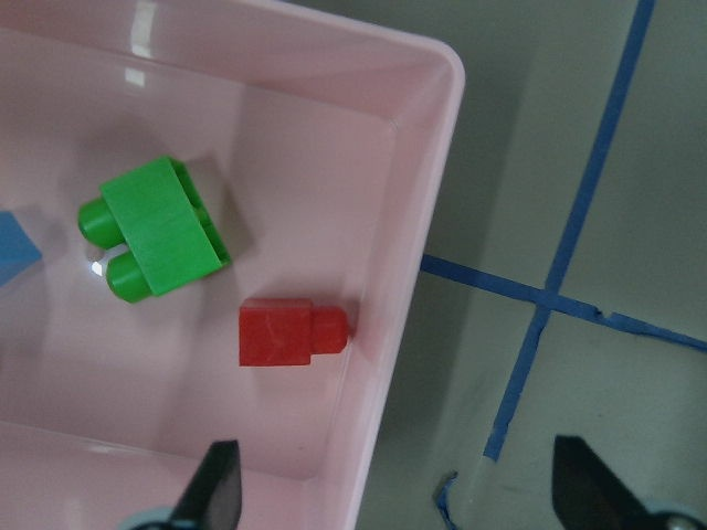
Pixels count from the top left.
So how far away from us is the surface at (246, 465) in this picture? about 306 mm
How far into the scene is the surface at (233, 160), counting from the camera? about 289 mm
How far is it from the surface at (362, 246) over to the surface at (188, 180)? about 103 mm
